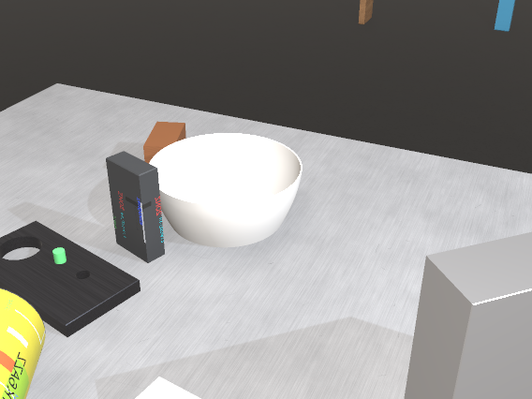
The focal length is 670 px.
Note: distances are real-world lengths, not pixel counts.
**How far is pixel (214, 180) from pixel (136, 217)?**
141 mm

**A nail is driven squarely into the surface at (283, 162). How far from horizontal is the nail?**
14°

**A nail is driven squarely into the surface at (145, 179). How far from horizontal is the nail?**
1°

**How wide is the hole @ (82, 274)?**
11 mm

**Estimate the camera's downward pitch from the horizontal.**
31°

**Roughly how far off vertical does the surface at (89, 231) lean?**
90°

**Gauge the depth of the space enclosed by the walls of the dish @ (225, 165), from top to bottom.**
48 mm

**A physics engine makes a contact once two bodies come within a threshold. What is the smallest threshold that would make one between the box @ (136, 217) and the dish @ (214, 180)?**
12 mm

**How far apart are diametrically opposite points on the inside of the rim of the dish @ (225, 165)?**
136 mm

